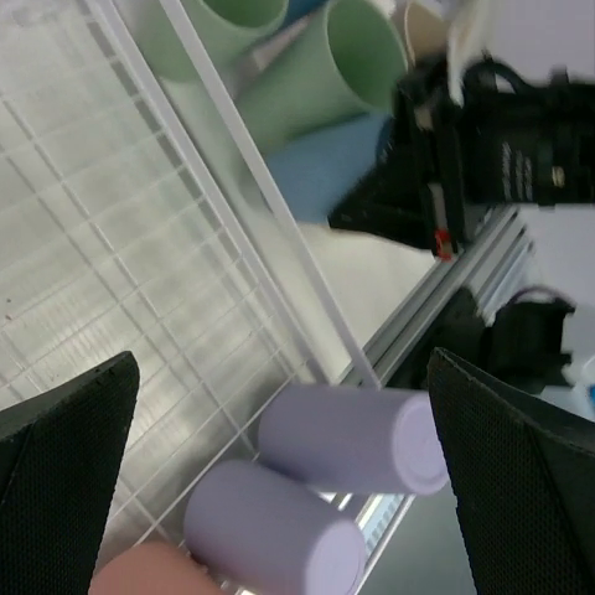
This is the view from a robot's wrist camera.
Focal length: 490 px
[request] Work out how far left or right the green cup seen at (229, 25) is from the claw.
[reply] left by 3.2 cm
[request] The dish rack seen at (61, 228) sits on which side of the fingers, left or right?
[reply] left
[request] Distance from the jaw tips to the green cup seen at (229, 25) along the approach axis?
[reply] 23.8 cm
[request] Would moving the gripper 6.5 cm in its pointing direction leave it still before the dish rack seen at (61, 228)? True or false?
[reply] true
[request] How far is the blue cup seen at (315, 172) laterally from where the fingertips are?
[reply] right by 2.3 cm
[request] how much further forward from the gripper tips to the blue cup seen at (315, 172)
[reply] 19.9 cm
